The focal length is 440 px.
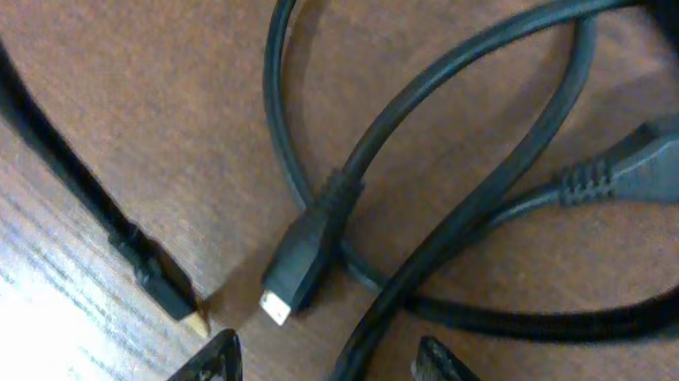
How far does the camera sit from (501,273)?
11.6 centimetres

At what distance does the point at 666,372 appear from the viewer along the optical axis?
0.103m

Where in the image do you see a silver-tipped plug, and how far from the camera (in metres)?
(294,282), 0.117 metres

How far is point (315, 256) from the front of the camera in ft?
0.376

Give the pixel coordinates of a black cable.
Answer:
(361, 352)

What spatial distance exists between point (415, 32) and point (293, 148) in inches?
2.12

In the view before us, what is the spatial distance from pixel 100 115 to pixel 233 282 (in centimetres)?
8.4

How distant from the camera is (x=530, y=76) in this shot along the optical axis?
129 millimetres

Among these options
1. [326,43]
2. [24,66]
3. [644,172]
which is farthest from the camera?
[24,66]

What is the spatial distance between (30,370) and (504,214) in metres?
0.156

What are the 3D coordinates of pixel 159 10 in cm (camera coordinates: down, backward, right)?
(-6.9, -16.8, -6.9)

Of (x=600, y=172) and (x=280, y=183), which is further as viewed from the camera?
(x=280, y=183)

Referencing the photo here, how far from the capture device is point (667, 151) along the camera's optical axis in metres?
0.102

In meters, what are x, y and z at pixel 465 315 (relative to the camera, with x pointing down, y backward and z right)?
(0.033, -0.114, 0.033)

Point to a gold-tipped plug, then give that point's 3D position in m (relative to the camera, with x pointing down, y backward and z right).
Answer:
[166, 286], at (0.026, -0.116, -0.047)

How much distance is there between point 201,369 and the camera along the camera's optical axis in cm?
7.3

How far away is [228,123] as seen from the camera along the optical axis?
0.483 ft

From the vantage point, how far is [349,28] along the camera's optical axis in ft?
0.482

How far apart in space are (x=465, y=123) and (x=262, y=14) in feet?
0.270
